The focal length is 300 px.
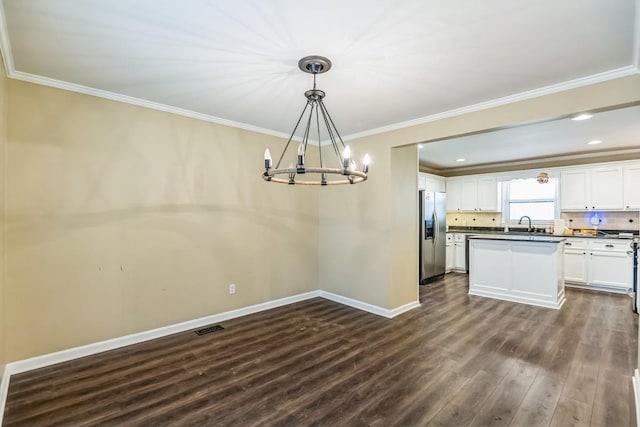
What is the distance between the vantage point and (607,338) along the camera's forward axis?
338cm

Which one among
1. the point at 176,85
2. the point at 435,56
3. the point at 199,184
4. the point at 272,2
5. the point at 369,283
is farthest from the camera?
the point at 369,283

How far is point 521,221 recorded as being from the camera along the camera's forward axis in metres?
6.76

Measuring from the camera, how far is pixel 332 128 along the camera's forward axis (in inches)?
169

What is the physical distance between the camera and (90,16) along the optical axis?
6.16 feet

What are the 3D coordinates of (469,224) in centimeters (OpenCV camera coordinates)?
(379, 28, 762)

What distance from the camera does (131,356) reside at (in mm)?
2949

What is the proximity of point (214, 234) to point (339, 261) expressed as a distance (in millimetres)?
1983

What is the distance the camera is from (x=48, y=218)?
277 centimetres

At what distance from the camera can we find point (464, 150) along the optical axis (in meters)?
5.59

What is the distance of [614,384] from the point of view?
2.48 m

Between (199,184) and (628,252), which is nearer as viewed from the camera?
(199,184)

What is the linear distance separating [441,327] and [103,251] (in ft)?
12.9

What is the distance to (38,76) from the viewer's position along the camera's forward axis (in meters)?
2.68

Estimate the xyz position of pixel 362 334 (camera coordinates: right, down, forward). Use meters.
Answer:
(0.50, 1.43, 3.54)

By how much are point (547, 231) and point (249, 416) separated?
6846 mm

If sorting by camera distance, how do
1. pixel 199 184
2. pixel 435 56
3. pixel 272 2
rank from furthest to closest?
pixel 199 184
pixel 435 56
pixel 272 2

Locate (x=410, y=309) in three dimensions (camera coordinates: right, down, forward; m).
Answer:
(1.33, 1.41, 4.42)

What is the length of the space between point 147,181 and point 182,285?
1.27 meters

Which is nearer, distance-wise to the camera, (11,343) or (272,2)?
(272,2)

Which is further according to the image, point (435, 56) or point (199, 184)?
point (199, 184)

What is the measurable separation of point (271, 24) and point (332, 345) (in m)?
2.98

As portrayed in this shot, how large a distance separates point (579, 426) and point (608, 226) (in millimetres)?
5699
